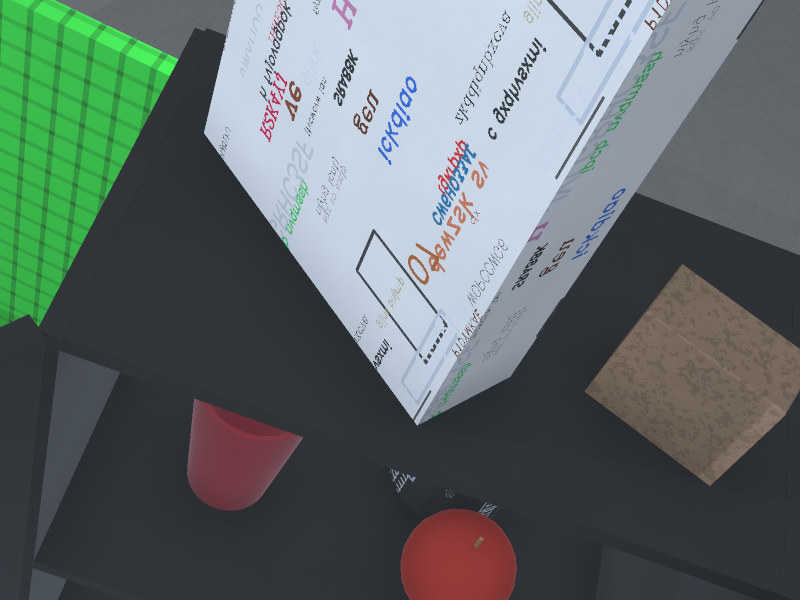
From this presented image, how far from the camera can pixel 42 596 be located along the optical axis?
33.29 inches

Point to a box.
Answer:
[699, 376]

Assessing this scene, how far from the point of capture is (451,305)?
507 millimetres

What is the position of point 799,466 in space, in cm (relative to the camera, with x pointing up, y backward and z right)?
(-8.2, -61.2, 19.6)

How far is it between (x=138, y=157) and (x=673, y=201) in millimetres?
2212

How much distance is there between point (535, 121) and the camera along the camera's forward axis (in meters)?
0.428

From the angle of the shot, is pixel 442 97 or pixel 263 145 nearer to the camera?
pixel 442 97

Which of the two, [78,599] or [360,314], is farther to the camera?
[78,599]

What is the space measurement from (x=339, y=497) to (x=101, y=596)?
0.277m

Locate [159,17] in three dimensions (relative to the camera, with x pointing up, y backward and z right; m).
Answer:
(0.582, -2.573, -0.495)

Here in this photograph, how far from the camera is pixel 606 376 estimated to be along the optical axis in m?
0.586

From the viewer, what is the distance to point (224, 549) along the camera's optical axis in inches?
30.12

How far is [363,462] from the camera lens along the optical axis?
0.827m

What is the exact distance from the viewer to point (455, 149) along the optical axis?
18.44 inches

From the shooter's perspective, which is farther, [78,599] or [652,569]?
[78,599]

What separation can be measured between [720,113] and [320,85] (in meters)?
2.530

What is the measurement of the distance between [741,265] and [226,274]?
0.285 m

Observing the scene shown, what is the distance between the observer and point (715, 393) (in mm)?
552
